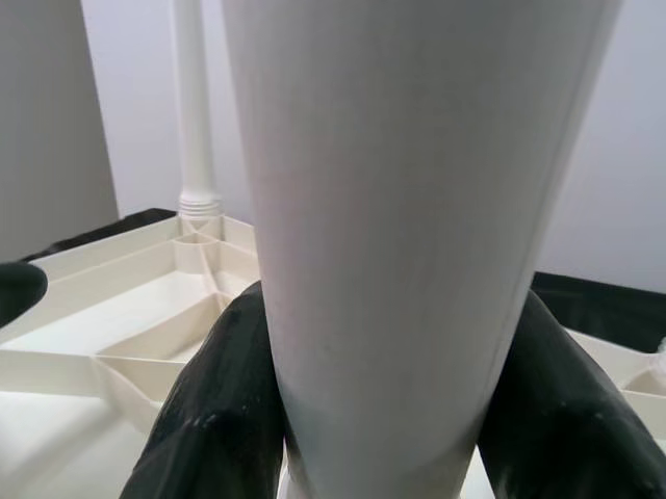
### Tell me the distance from the camera to the spot at (451, 468). Measure in m. Tell me briefly.
Roughly 0.07 m from the viewpoint.

### How far off is the spot at (277, 469) from the spot at (451, 468)? Measure in m. Tell me briefly.
approx 0.03 m

### Is the camera more than 1 m away from the spot at (186, 143)? Return a boolean.
False

### How far back from the lens is the spot at (313, 449)? Measure in m. Tell me briefly.
Depth: 0.06 m.

### 0.02 m: is the spot at (375, 71) farther than that from the camera? Return a boolean.
True

### What depth does the camera see the spot at (277, 469) at? Measure in m. Tell me briefly.
Somewhere near 0.06 m.

